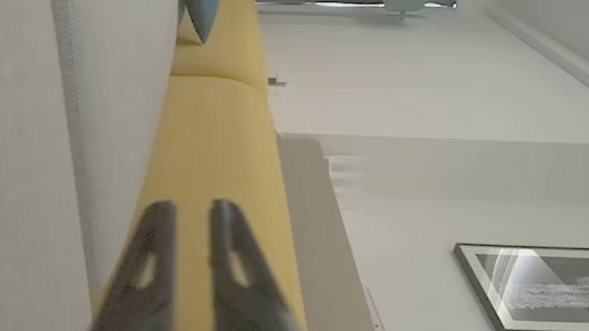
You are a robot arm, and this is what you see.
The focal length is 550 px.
pixel x=106, y=230 / pixel x=573, y=318 distance (metres):
1.6
pixel x=332, y=251 distance from lens (metres):
1.5
Euclidean pixel x=472, y=20–pixel x=449, y=8 (metres):
0.2
